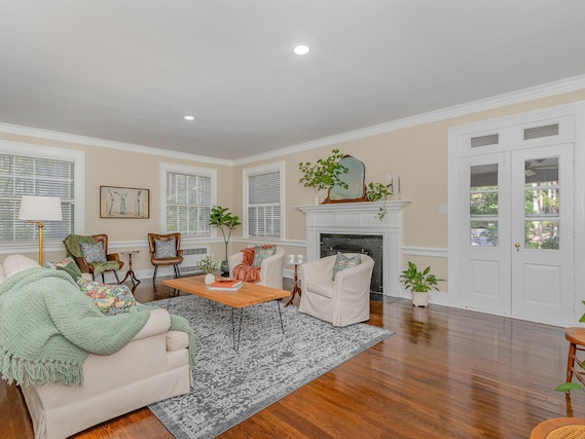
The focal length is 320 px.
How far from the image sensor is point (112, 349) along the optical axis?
1816mm

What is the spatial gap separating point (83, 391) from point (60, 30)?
2711 millimetres

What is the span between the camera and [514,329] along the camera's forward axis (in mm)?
3718

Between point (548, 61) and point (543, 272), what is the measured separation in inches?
91.5

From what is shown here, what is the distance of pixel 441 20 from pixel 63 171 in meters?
6.05

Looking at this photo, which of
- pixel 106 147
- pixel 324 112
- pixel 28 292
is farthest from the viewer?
pixel 106 147

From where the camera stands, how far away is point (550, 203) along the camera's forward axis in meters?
3.92

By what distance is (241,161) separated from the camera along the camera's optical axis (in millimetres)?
7858

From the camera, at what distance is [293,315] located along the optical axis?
4090mm

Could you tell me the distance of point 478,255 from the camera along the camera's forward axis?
443 centimetres

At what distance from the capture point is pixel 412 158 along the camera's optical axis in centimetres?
501

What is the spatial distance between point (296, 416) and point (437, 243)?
11.6 feet

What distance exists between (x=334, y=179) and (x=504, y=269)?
2908 millimetres

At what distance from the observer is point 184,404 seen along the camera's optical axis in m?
2.12

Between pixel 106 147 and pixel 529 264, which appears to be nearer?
pixel 529 264

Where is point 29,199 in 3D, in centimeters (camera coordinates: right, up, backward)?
(-311, 23, -368)

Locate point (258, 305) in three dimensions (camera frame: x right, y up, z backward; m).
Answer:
(-0.48, -1.20, -4.48)

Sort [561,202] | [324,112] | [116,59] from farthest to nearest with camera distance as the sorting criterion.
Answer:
[324,112]
[561,202]
[116,59]

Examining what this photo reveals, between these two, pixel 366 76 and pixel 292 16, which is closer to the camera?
pixel 292 16

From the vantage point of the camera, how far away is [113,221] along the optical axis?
20.1ft

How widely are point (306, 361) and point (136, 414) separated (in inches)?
53.9

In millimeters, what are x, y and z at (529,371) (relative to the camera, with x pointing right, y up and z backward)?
(1915, -1230, -2698)

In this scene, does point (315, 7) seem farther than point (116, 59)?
No
